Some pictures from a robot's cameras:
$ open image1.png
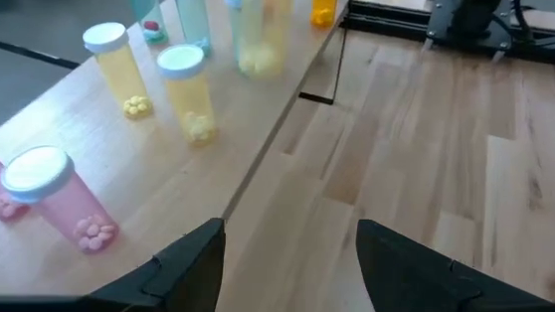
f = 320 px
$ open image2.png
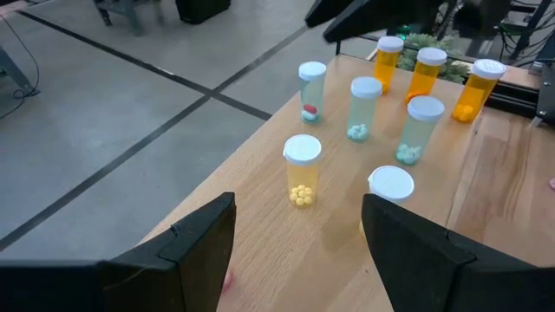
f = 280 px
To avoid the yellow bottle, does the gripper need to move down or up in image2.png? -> down
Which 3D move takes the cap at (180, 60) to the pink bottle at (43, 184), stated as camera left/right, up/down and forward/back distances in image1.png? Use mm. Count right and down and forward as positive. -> (-42, 69, -50)
